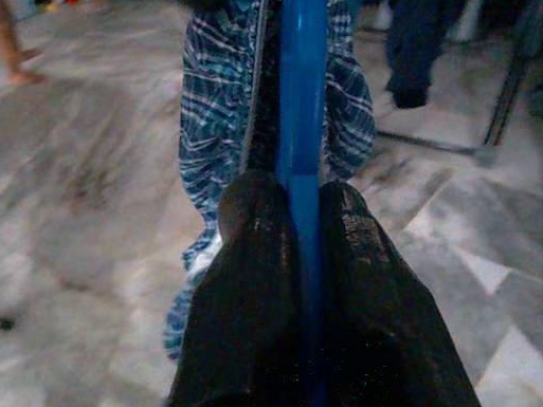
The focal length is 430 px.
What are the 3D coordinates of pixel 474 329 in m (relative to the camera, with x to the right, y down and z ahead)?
(0.405, 0.250, 0.866)

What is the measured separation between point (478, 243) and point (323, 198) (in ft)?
3.444

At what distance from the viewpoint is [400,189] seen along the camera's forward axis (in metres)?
1.139

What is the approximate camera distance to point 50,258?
97.4cm

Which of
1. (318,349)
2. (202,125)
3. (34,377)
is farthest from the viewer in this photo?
(34,377)

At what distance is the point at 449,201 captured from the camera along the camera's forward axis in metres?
1.110

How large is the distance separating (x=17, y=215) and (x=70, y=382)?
483 mm

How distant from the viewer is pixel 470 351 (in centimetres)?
83.7

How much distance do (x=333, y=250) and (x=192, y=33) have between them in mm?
111

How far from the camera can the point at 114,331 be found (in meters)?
0.858

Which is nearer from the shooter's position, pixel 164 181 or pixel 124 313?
pixel 124 313

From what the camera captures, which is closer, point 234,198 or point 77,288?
point 234,198

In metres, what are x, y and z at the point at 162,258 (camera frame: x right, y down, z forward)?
(-0.248, 0.124, 0.977)

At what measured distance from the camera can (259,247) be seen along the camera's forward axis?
0.067 m

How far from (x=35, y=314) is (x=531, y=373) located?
97.6 cm

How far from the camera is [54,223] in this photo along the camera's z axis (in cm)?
104.5

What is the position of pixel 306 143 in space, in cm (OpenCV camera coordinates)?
(0.6, -1.1, 8.0)

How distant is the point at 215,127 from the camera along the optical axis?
15.5 centimetres

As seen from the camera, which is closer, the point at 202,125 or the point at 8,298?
the point at 202,125

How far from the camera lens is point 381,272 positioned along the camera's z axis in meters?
0.064

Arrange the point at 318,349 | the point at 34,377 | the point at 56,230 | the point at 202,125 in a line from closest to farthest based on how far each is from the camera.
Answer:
the point at 318,349 → the point at 202,125 → the point at 34,377 → the point at 56,230

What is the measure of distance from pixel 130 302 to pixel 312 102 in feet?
2.962
